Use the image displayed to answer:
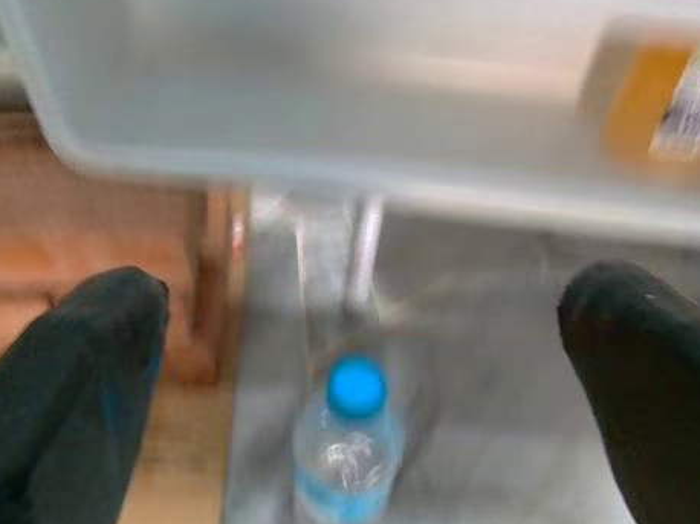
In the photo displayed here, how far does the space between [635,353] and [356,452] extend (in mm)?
280

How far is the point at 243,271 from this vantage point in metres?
0.65

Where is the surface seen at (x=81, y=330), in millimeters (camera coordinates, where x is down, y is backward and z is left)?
(8, -70, 31)

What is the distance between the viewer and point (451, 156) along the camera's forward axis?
0.28 meters

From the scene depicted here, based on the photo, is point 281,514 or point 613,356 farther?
point 281,514

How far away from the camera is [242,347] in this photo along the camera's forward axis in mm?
587

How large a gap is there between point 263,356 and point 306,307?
0.07 meters

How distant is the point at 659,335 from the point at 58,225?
0.38 metres

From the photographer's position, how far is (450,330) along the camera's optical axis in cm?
61.1

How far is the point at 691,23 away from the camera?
222 mm

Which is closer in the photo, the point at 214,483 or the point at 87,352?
the point at 87,352

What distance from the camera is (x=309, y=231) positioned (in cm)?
68.8

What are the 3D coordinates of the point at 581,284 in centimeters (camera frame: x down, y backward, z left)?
(0.4, -9.8, -3.7)

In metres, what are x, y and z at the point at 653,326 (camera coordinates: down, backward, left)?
(0.008, -0.078, -0.038)

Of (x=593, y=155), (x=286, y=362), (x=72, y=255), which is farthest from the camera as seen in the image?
(x=286, y=362)

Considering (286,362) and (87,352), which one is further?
(286,362)

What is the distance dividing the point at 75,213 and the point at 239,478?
26.2 cm

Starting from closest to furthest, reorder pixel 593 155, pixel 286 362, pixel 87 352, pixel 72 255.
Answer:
pixel 87 352
pixel 593 155
pixel 72 255
pixel 286 362

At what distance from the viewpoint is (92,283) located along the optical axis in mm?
91

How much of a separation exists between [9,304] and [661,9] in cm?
44.7

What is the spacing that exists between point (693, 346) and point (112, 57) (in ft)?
0.87

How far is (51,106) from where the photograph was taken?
0.898 feet

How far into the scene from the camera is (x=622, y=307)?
8.6 centimetres
